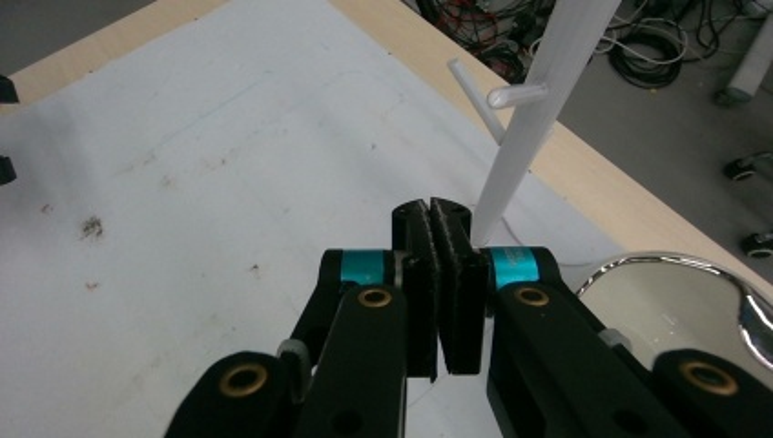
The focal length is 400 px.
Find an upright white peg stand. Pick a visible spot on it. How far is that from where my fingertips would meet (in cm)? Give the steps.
Where the fingertips would meet: pixel (417, 249), depth: about 11.2 cm
Upright white peg stand: pixel (529, 137), depth: about 19.6 cm
Forward = object depth - fingertip depth = 19.6 - 11.2 = 8.4 cm
Right of the fingertips: about 6.3 cm
Down from the fingertips: about -4.9 cm
Distance = sqrt(forward^2 + right^2 + down^2) = sqrt(8.4^2 + 6.3^2 + (-4.9)^2) = 11.6 cm
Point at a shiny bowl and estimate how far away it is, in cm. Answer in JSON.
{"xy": [673, 292], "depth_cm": 24.5}
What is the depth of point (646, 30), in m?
1.317
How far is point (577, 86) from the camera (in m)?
1.269
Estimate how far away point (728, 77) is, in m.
1.275
